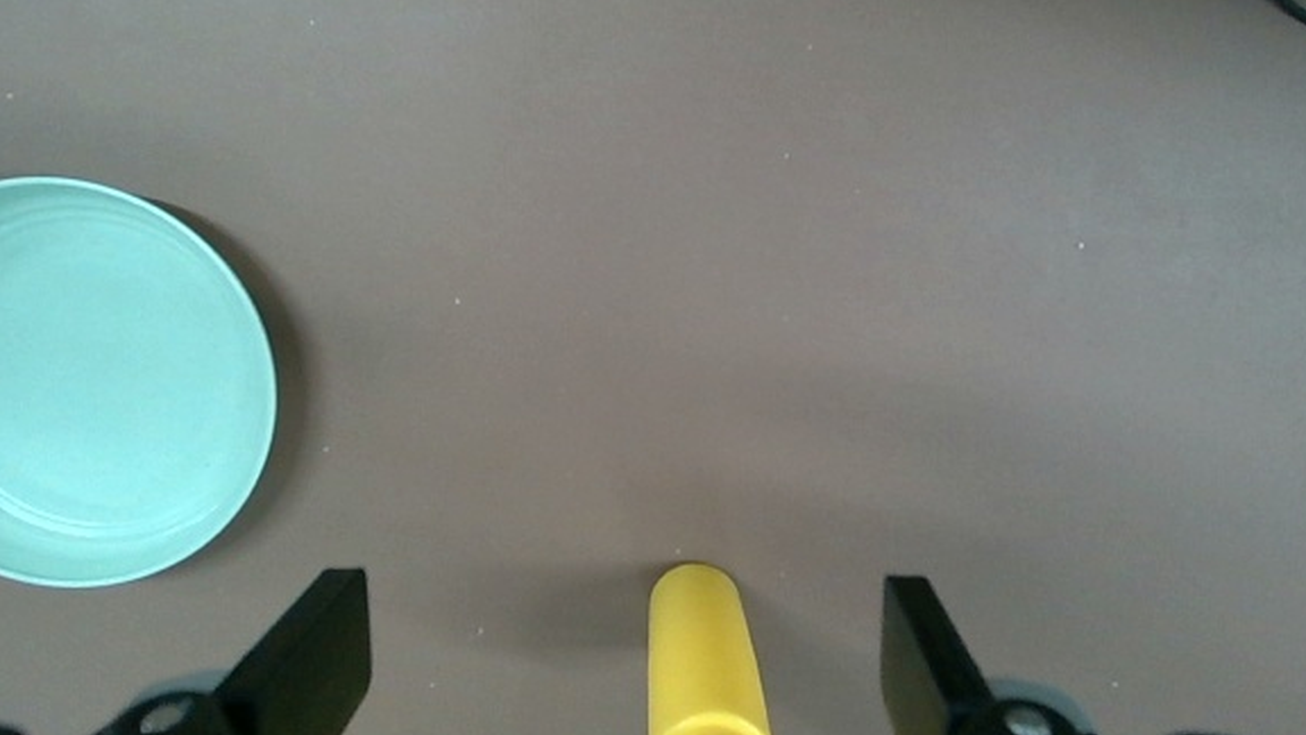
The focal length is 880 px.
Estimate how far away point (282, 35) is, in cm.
42.0
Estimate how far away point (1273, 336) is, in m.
0.46
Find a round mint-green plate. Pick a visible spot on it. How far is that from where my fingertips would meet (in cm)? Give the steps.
Where the fingertips would meet: pixel (632, 592), depth ≈ 16.4 cm
Round mint-green plate: pixel (119, 377), depth ≈ 43.2 cm
Forward = object depth − fingertip depth = 43.2 − 16.4 = 26.8 cm
Right of the fingertips ≈ -27.3 cm
Down from the fingertips ≈ -0.8 cm
Total distance = √(forward² + right² + down²) = √(26.8² + (-27.3)² + (-0.8)²) = 38.3 cm
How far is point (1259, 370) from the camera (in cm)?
46.1
